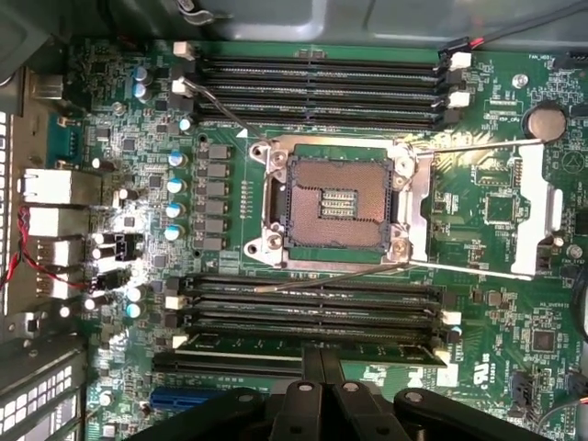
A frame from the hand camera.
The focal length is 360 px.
Depth comparison of the point at (x=531, y=236) and the point at (x=426, y=139): the farther is the point at (x=426, y=139).
The distance from the camera to the motherboard at (x=514, y=304) comes out to 0.20 metres.
The estimated depth of the ram at (x=377, y=351) from the camera is 0.19 metres.
The CPU socket at (x=344, y=203) appears at a camera distance of 0.21 metres.
Measured point to point, the motherboard at (x=514, y=304) and the CPU socket at (x=344, y=203) are 0.11 metres apart.
Looking through the camera, the point at (x=457, y=384) is about 0.21 metres away.
The point at (x=487, y=145) lies at roughly 0.20 metres from the camera.
The distance from the camera to the point at (x=174, y=410) is 0.21 metres.
